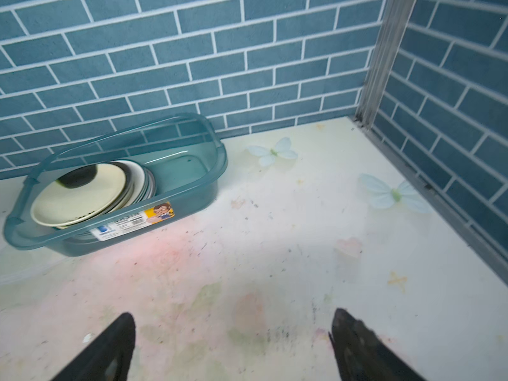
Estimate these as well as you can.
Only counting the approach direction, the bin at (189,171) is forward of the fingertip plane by 0.400 m.
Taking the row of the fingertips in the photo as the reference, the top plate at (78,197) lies above it.
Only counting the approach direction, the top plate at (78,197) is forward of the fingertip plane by 0.297 m.
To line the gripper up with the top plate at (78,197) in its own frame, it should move 0.284 m to the left and 0.094 m down.
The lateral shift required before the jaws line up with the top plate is 0.284 m to the left.
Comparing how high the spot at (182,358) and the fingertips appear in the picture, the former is lower.
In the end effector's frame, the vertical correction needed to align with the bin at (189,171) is 0.084 m down.
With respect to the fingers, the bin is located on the left.
